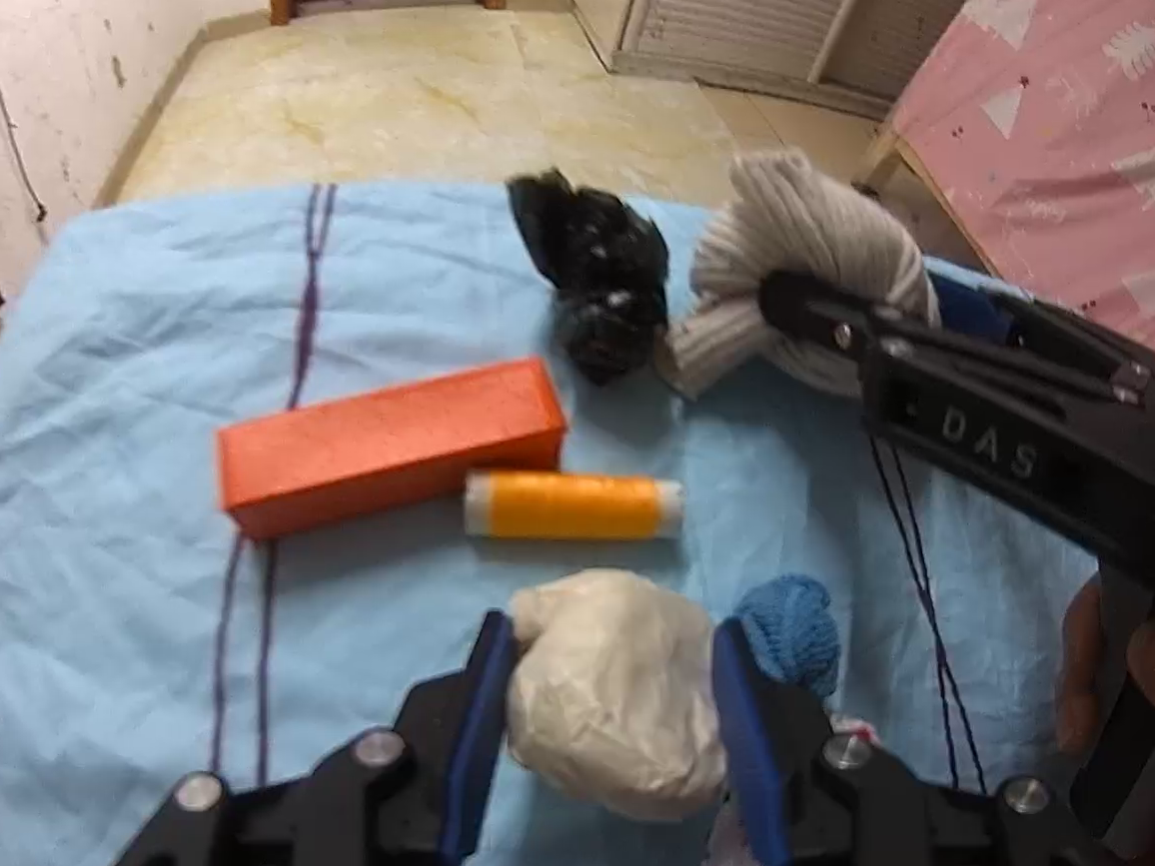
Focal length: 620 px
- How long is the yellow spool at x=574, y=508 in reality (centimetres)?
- 5.7 cm.
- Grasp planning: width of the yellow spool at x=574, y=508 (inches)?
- 0.7 in.
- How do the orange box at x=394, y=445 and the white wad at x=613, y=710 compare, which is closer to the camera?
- The white wad.
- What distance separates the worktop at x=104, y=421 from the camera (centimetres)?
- 14.6 cm.
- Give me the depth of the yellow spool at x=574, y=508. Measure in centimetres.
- 15.7 cm.
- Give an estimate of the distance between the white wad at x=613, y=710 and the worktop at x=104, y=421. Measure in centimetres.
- 17.9 cm.
